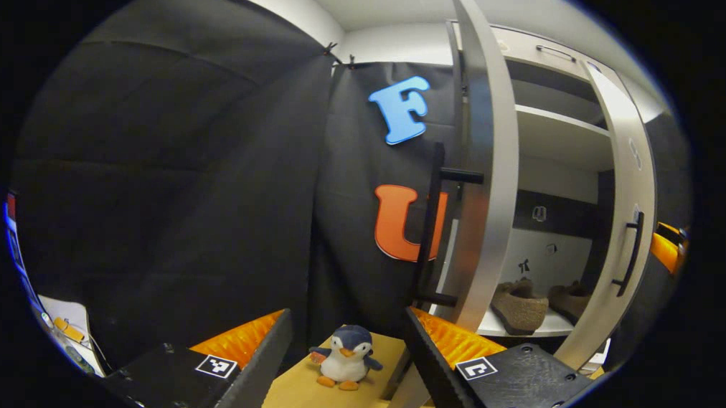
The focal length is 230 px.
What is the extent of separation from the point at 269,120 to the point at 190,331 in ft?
2.434

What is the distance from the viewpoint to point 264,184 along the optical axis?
0.642 meters

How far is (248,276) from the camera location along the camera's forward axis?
23.06 inches

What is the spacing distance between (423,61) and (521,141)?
769mm

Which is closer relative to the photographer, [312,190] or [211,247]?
[211,247]

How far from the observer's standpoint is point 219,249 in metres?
0.505

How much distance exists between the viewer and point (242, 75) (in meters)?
0.507

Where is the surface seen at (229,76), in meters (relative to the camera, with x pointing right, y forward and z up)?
(-0.369, 0.471, 0.419)

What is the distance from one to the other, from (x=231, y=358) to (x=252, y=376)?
0.053ft

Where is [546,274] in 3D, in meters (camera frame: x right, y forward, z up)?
(0.502, 0.446, -0.206)

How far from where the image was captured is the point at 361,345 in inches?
16.61

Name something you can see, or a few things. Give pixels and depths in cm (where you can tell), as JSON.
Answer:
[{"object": "shoe cabinet", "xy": [548, 160]}, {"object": "toy penguin", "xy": [343, 358], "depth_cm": 42.4}]

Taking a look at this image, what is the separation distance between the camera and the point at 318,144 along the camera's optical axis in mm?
858

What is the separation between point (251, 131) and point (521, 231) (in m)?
0.802

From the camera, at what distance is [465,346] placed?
85 millimetres

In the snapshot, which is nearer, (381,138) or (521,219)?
(521,219)

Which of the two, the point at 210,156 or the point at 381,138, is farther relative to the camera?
the point at 381,138

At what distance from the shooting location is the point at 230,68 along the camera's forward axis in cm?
46.2
